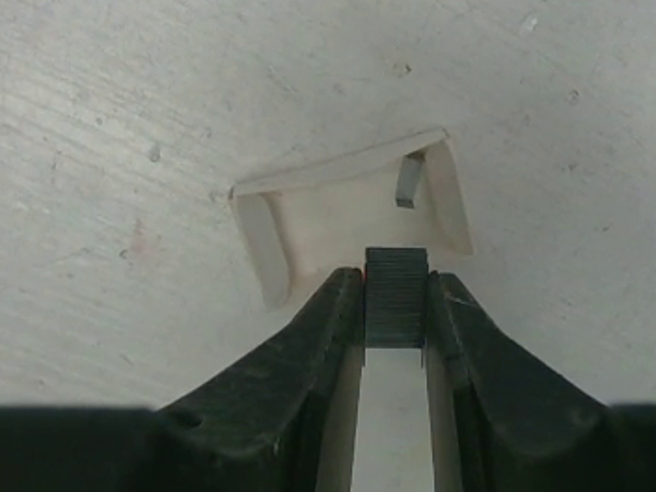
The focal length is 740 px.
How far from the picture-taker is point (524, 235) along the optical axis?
186 mm

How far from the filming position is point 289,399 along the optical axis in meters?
0.083

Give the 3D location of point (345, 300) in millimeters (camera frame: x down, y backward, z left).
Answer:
(9, -123, -3)

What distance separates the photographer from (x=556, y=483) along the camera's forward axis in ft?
0.143

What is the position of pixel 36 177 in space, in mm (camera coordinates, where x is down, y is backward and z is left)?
(-16, -181, 69)

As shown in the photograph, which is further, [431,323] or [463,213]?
[463,213]

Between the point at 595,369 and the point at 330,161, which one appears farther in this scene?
the point at 595,369

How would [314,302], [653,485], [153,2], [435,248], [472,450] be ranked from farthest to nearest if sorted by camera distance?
1. [435,248]
2. [153,2]
3. [314,302]
4. [472,450]
5. [653,485]

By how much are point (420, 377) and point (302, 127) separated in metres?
0.075

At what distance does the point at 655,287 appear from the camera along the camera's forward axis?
192mm

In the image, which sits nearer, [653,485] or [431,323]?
[653,485]

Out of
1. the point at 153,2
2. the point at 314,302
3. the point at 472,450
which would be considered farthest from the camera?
the point at 153,2

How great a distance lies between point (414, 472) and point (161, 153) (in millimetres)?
112

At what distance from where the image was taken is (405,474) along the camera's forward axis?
210 mm

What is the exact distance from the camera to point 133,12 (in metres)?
0.168

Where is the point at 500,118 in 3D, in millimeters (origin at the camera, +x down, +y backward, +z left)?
(-31, -176, -42)

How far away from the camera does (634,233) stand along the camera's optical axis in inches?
7.34

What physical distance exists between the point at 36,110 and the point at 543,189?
12.3 cm

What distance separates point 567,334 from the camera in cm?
19.6

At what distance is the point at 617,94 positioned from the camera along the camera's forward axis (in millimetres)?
174

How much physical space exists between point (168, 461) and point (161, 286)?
155 millimetres

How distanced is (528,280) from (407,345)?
0.056m
